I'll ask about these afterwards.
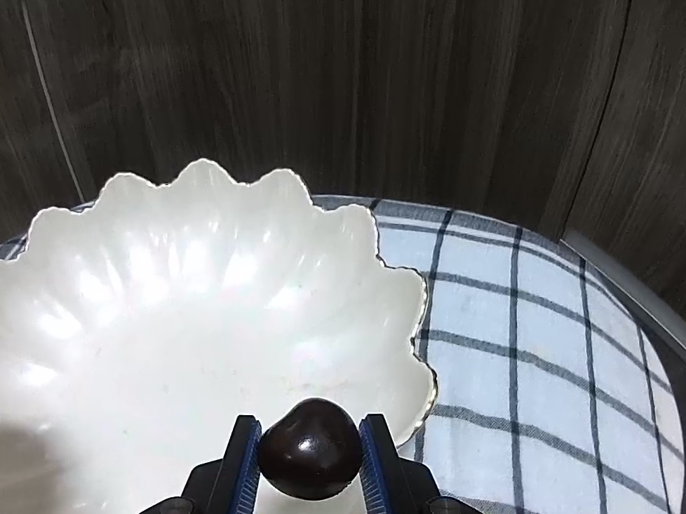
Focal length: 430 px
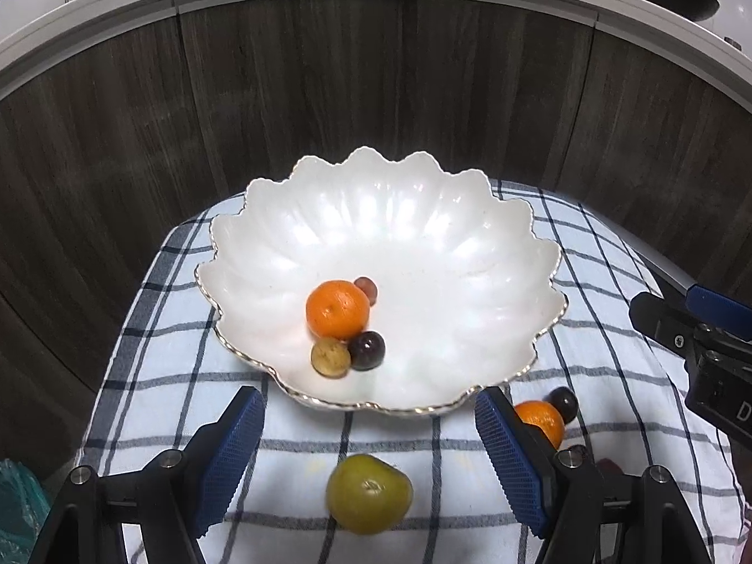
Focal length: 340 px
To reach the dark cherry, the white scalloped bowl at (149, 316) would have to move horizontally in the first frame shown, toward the right.
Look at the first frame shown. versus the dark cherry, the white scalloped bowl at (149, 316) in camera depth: farther
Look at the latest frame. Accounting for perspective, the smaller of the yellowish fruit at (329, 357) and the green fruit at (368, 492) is the yellowish fruit.
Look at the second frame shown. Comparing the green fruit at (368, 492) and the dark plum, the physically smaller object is the dark plum.
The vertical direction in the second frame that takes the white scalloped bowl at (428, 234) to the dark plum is down.
